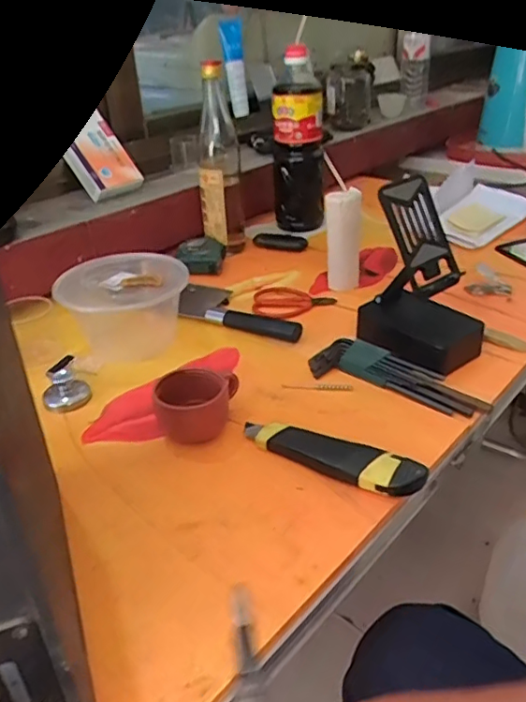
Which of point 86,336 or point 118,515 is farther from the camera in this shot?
point 86,336

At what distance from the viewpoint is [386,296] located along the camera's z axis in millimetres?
635

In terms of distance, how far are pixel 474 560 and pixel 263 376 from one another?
63.5 centimetres

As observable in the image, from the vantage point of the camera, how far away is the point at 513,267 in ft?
2.510

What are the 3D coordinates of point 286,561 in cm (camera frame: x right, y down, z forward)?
(1.7, 14.7, 40.3)

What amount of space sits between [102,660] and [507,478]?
0.975m

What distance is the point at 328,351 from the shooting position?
61.0 cm

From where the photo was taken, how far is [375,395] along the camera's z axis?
0.565 metres

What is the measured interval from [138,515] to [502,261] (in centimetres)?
58.7

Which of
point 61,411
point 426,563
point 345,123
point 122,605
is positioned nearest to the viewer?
point 122,605

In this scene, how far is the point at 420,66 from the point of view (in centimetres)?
129.5

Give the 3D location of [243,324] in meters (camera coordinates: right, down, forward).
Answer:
(-0.023, -0.031, 0.684)

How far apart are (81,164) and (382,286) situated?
43.9 cm

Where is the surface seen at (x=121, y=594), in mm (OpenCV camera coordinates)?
(-95, 163, 385)

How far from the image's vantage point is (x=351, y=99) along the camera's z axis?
45.38 inches

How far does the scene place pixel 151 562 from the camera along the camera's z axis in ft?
1.336

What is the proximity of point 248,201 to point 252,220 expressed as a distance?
36 millimetres

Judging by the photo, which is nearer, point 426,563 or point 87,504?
point 87,504

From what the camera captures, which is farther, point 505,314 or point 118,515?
point 505,314

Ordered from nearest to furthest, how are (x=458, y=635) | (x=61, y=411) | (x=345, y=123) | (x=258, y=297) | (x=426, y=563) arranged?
(x=458, y=635) → (x=61, y=411) → (x=258, y=297) → (x=426, y=563) → (x=345, y=123)

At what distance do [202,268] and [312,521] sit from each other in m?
0.468

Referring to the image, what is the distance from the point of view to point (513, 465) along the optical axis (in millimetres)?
1135

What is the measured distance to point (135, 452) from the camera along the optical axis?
19.82 inches
